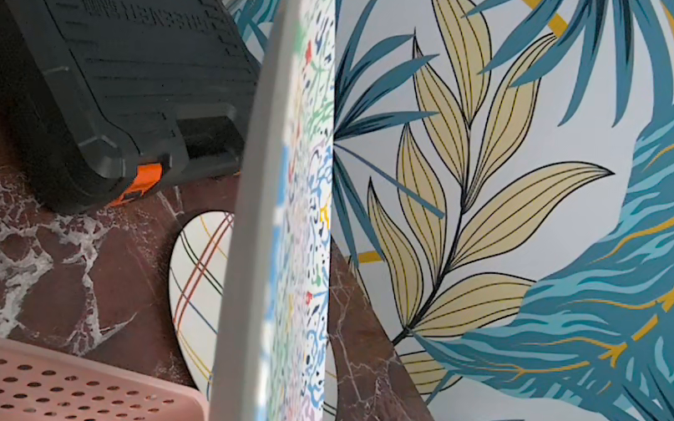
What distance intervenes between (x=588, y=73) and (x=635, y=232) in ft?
0.617

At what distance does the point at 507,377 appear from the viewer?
33.94 inches

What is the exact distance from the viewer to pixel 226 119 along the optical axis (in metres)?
0.594

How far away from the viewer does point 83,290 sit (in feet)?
1.376

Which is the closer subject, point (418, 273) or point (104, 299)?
point (104, 299)

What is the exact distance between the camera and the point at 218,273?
57.5 centimetres

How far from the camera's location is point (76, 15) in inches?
17.45

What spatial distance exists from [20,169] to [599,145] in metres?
0.666

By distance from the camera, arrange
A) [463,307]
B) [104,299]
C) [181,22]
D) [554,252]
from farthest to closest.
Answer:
[463,307] > [554,252] > [181,22] > [104,299]

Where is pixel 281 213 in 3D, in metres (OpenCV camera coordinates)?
(-0.008, 0.000, 0.076)

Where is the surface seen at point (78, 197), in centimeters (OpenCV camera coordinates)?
(-20.4, -1.0, 40.9)

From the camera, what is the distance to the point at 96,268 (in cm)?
44.0

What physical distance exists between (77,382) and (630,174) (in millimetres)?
686

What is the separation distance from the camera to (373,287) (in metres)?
0.907

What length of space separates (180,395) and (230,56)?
0.424m

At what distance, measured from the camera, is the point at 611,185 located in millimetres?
778

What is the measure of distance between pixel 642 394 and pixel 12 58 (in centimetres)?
81.6

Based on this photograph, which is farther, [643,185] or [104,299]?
[643,185]

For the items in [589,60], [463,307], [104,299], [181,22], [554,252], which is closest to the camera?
[104,299]

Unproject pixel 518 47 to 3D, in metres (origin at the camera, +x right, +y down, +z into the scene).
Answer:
(0.214, -0.193, 0.786)

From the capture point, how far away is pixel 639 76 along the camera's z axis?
2.459ft

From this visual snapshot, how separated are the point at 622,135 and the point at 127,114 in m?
0.592

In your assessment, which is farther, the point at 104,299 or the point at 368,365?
the point at 368,365
